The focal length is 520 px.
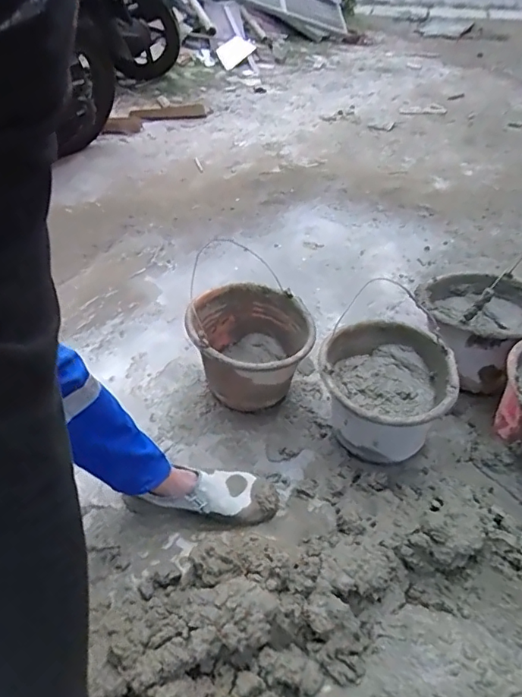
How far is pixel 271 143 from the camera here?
8.268 ft

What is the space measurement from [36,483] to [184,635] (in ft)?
1.91

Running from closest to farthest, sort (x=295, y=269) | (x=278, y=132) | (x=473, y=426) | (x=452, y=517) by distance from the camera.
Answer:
(x=452, y=517), (x=473, y=426), (x=295, y=269), (x=278, y=132)

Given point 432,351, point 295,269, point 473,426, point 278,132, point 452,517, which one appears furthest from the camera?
point 278,132

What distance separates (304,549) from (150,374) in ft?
1.97

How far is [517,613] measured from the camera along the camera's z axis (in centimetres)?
82.9

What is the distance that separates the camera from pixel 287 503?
3.311 feet

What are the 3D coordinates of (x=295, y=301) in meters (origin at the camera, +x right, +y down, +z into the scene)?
(0.077, -0.107, 1.167)

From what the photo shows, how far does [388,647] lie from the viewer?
81.5cm

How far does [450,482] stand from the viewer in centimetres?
100.5

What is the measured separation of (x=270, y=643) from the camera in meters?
0.78

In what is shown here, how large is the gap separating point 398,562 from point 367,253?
1.12 m

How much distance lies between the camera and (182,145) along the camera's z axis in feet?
8.35

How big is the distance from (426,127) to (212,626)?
97.27 inches

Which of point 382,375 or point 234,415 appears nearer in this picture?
point 382,375

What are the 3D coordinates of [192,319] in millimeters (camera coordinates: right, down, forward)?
(-146, -63, 1097)

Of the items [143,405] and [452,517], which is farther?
[143,405]

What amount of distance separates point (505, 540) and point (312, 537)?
1.051 ft

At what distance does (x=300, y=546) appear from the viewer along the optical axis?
922 millimetres

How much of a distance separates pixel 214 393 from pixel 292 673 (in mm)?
602

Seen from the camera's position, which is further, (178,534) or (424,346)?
(424,346)

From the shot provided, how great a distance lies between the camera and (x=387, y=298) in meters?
1.53

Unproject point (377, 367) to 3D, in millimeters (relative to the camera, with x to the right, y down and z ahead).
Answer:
(249, 41, 1114)
